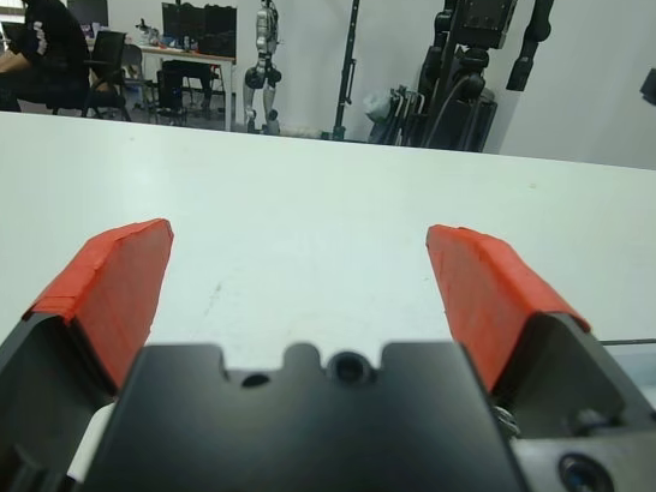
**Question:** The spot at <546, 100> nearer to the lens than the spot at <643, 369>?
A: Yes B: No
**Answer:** B

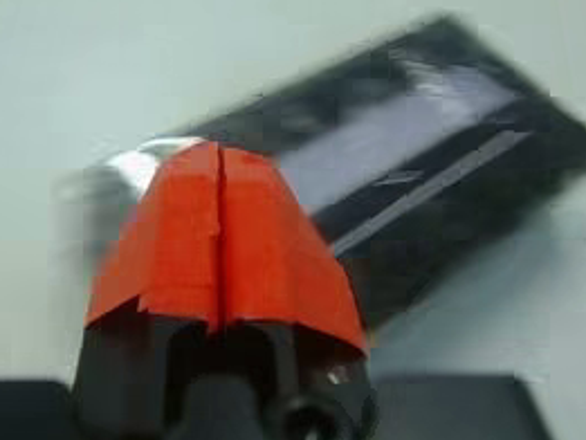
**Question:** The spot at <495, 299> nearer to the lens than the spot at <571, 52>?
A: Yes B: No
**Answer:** A

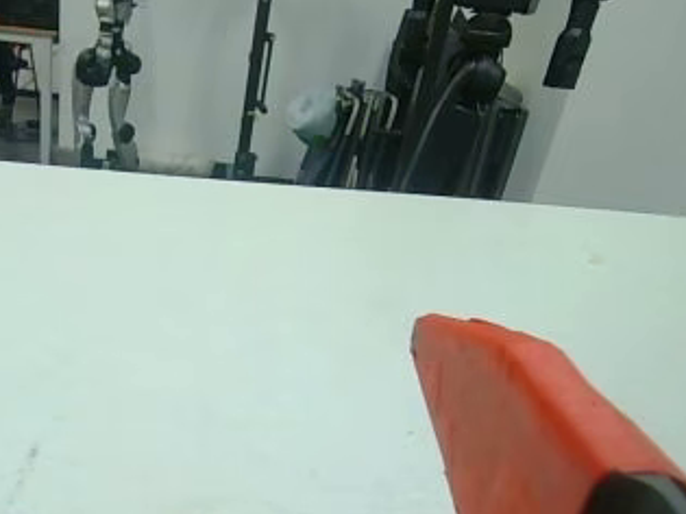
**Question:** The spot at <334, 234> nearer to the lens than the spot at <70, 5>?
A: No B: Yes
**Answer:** B

